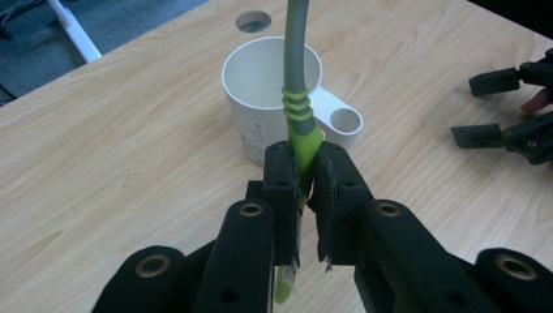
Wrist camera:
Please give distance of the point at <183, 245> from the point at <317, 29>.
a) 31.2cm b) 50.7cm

a) 31.2cm

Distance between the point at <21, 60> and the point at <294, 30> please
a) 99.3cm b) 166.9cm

b) 166.9cm

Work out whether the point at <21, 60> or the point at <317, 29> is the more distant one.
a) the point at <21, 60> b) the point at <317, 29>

a) the point at <21, 60>

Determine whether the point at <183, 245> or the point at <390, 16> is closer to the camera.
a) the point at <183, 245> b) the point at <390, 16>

a) the point at <183, 245>

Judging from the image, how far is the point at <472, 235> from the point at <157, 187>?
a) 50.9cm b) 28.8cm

b) 28.8cm

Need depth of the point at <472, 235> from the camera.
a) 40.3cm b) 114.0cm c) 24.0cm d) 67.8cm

c) 24.0cm

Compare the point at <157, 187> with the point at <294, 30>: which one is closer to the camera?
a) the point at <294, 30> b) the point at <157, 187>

a) the point at <294, 30>

